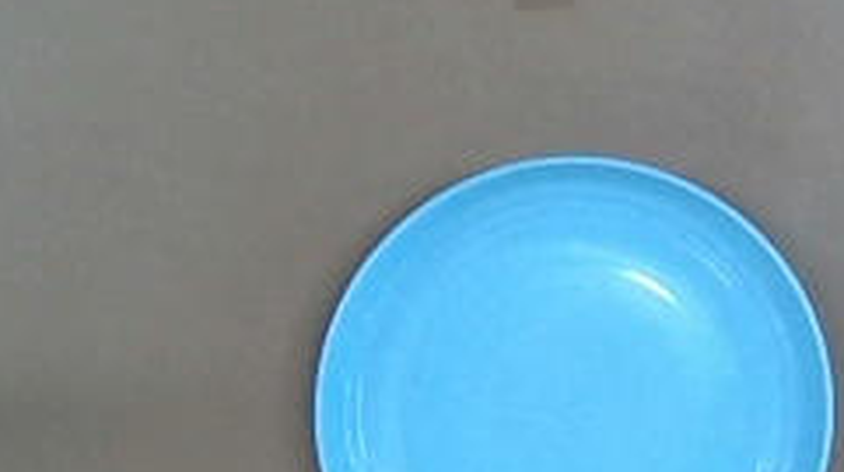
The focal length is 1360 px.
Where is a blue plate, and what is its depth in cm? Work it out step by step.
Position in the image: (576, 417)
Opposite edges: (313, 414), (835, 414)
Size in pixels = 835 - 313 = 522 px
Physical size ≈ 19.9 cm
Distance = focal length * physical size / size in pixels = 1360 * 19.9 / 522 = 51.8 cm
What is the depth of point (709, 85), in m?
0.524
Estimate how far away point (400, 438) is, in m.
0.533
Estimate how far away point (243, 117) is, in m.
0.516
